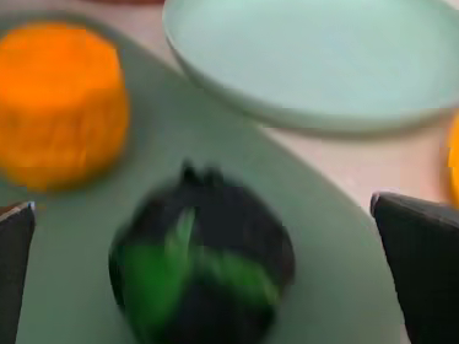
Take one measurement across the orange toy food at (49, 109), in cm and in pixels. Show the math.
Real span ≈ 7.4 cm
Edge pixels: (33, 24), (65, 186)
Apparent span = √((65 − 33)² + (186 − 24)²) = 165 px
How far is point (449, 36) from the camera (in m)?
0.30
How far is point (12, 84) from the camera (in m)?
0.19
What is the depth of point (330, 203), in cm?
21.8
